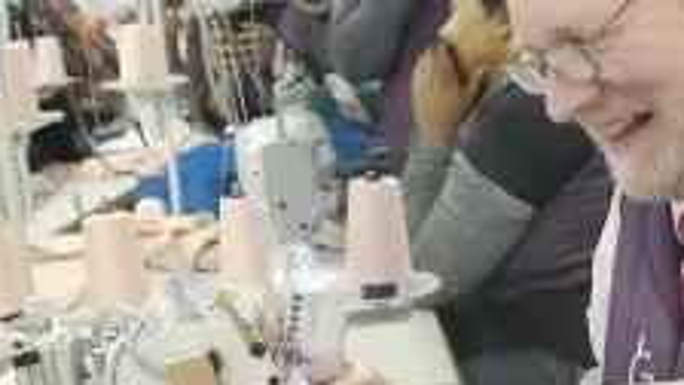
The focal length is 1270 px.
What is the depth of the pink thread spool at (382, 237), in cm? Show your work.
Endpoints: (370, 177), (381, 300)
Real size ≈ 22.9 cm
Size in pixels = √((381 - 370)² + (300 - 177)²) = 123 px
Distance from the camera = focal length · real size / size in pixels = 1270 · 22.9 / 123 = 236.4 cm
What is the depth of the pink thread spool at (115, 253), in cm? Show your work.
Endpoints: (113, 212), (119, 305)
Real size ≈ 16.4 cm
Size in pixels = √((119 - 113)² + (305 - 212)²) = 93 px
Distance from the camera = focal length · real size / size in pixels = 1270 · 16.4 / 93 = 224.0 cm
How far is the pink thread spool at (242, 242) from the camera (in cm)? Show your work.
Endpoints: (245, 197), (245, 286)
Real size ≈ 17.0 cm
Size in pixels = 286 - 197 = 89 px
Distance from the camera = focal length · real size / size in pixels = 1270 · 17.0 / 89 = 242.6 cm
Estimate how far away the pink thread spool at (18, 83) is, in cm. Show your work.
Endpoints: (15, 40), (24, 124)
Real size ≈ 19.4 cm
Size in pixels = √((24 - 15)² + (124 - 40)²) = 84 px
Distance from the camera = focal length · real size / size in pixels = 1270 · 19.4 / 84 = 293.3 cm
